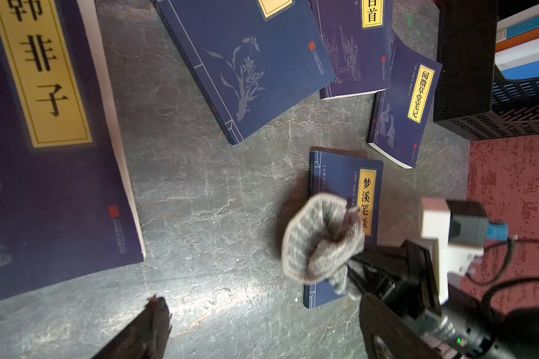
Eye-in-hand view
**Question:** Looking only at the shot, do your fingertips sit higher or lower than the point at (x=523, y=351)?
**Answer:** Higher.

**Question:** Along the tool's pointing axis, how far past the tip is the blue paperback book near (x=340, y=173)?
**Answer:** About 20.3cm.

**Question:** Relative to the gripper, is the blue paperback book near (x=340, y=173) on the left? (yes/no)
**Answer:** No.

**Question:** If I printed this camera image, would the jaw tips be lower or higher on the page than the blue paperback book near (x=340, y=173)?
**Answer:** Lower.

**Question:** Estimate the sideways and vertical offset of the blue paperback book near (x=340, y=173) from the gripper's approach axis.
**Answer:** Right: 10.4cm, down: 2.7cm.

